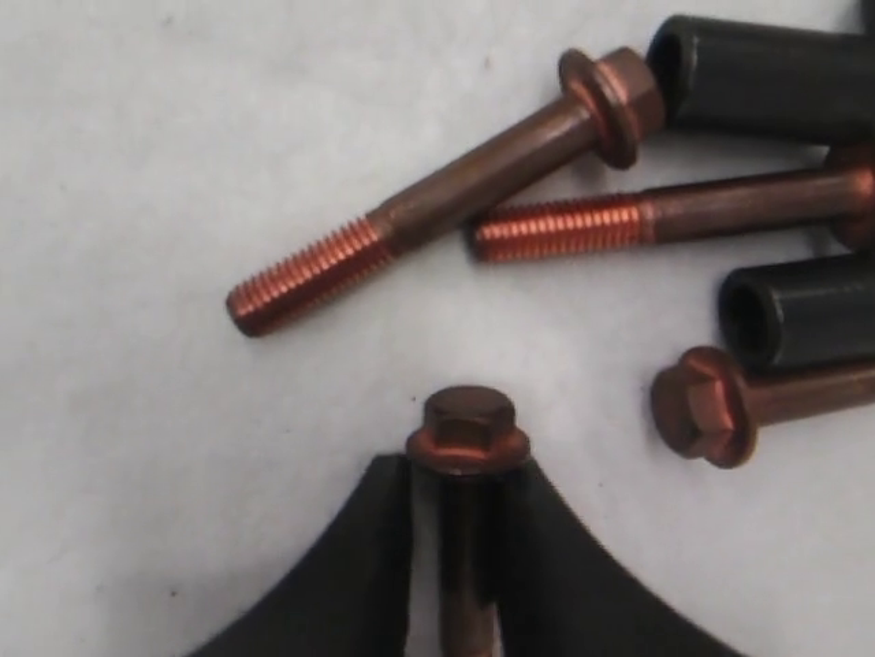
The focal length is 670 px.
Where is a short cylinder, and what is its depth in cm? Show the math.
Location: (790, 315)
Endpoints: (793, 263), (806, 366)
Size in the image = √((806 − 793)² + (366 − 263)²) = 104 px
Actual size ≈ 1.7 cm
Depth = focal length × actual size / size in the image = 670 × 1.7 / 104 = 11.0 cm
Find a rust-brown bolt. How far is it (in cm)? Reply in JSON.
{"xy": [712, 407], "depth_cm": 10.8}
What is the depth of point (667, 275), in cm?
11.6
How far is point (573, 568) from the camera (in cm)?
8.0
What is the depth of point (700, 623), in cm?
12.9
